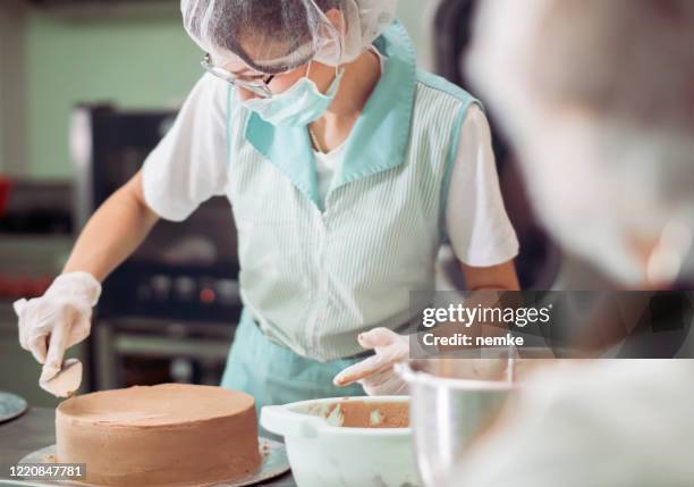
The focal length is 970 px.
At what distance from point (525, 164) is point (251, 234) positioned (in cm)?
46

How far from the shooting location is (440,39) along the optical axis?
164cm

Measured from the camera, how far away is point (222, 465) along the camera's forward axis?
124cm

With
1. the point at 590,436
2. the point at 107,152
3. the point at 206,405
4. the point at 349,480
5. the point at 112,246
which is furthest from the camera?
the point at 107,152

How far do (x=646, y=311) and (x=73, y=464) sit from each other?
0.74m

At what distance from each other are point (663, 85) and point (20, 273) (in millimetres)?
2913

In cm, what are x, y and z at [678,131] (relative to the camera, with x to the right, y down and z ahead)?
(31, -11, 92)

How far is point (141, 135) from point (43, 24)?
1147mm

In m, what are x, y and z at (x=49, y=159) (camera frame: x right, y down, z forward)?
(-1.13, -0.32, 3.70)

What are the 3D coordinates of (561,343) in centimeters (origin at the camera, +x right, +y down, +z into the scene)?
(27, 12, 121)

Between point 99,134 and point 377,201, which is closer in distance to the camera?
point 377,201

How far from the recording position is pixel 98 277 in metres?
1.56

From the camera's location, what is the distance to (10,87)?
12.0 ft

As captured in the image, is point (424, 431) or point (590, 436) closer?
point (590, 436)

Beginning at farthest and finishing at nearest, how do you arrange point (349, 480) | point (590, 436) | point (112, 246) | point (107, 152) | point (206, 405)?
point (107, 152), point (112, 246), point (206, 405), point (349, 480), point (590, 436)

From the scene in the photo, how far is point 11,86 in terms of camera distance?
3.66 meters

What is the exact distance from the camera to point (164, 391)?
4.55 ft

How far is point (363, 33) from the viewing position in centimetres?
142

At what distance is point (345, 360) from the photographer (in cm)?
152

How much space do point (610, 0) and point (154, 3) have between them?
9.20 feet

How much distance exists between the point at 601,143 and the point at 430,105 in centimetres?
60

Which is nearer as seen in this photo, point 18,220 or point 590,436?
point 590,436

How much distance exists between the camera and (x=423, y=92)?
1.46 m
